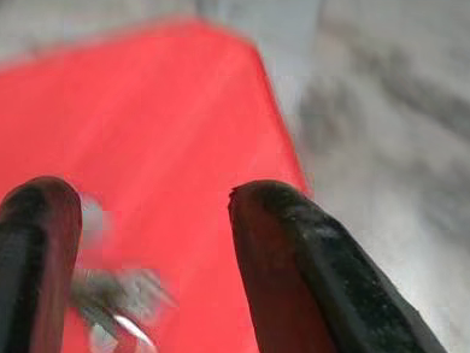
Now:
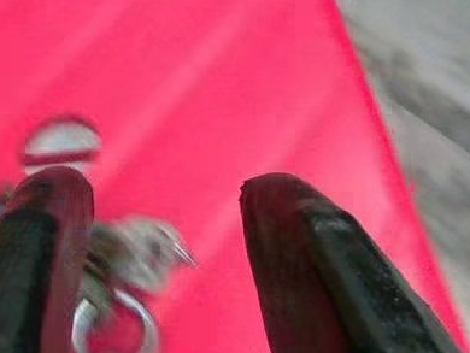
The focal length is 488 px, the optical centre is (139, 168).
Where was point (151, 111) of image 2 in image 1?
[140, 187]
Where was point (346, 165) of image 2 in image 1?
hidden
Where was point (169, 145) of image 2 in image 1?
[153, 212]
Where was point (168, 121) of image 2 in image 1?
[152, 194]
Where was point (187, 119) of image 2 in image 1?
[165, 192]
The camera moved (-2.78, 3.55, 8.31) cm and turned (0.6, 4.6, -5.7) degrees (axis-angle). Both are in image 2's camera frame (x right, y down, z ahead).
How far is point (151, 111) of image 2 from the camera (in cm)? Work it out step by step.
Match in image 1: (140, 187)
Lens distortion: small
Corrected for the turn = (140, 187) rotated by (-0.6, -4.6, 5.7) degrees = (99, 190)
Disparity in y = 190 - 111 = 79 px
Pixels from centre = 190 - 168 = 22 px
Depth = (focal length · move down - pixels from centre · move ahead) / disparity = (488 · 3.55 - 22 · 8.31) / 79 = (1732.4 - 182.82) / 79 = 1549.58 / 79 = 19.6 cm
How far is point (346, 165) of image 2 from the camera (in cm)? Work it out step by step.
Match in image 1: hidden, so can't triangulate
Depth ≈ 18.0 cm
